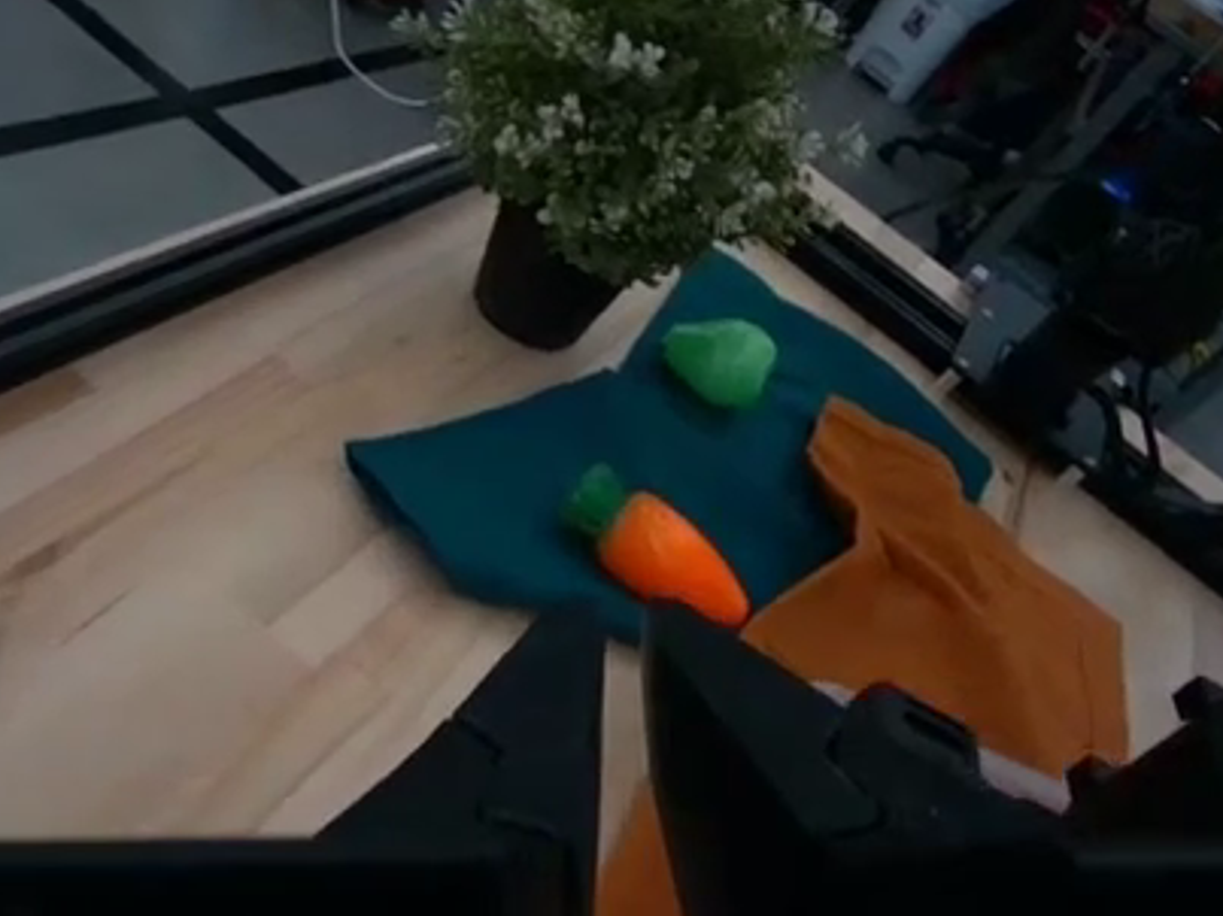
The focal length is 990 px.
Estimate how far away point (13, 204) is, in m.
1.710
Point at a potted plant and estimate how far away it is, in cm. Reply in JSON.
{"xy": [638, 40], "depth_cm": 39.2}
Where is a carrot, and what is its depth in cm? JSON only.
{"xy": [660, 556], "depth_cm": 40.6}
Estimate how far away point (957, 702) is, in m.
0.466
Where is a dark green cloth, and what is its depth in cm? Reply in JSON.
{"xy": [471, 480], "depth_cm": 42.3}
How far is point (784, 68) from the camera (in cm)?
40.6
